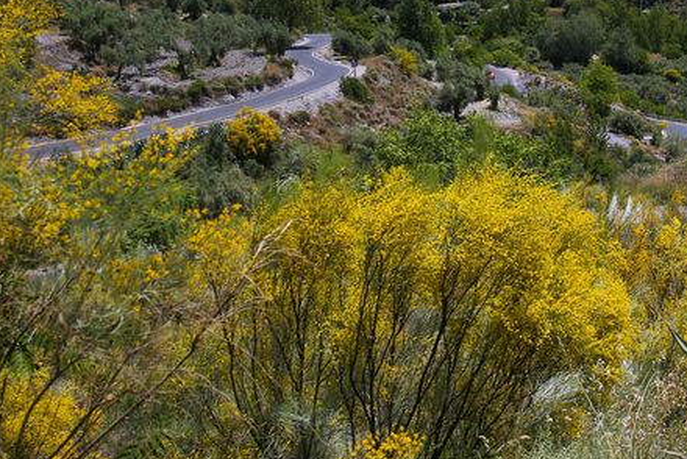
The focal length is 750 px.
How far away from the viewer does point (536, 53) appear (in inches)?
1715

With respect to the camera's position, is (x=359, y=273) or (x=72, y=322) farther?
(x=359, y=273)

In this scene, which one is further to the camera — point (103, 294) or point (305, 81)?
point (305, 81)

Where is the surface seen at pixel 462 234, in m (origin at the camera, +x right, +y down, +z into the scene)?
(0.91, 0.04, 5.67)

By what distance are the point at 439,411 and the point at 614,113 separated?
26423 mm

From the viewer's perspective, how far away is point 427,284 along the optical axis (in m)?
5.96

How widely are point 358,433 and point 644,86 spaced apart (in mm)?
36116

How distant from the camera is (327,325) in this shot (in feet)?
21.0

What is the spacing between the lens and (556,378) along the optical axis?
234 inches

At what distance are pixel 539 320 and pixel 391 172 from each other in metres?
1.75

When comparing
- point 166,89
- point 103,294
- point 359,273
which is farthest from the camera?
point 166,89

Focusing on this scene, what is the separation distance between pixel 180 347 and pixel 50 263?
2.95 m

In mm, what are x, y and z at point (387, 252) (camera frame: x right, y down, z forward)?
(361, 162, 5870)

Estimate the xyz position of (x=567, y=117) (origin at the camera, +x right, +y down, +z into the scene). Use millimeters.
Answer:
(7588, -3763, 24619)

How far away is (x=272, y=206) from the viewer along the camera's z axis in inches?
291

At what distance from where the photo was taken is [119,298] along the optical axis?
4.29 metres

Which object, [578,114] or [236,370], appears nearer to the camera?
[236,370]

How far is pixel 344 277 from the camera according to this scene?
6.33 m

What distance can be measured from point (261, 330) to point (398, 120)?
20503mm

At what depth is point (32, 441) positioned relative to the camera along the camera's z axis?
16.6 feet

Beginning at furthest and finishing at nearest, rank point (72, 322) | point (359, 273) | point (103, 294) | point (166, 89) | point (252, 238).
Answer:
1. point (166, 89)
2. point (359, 273)
3. point (252, 238)
4. point (103, 294)
5. point (72, 322)

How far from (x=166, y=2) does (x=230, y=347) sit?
35.0 m

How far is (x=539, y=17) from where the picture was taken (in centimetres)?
4958
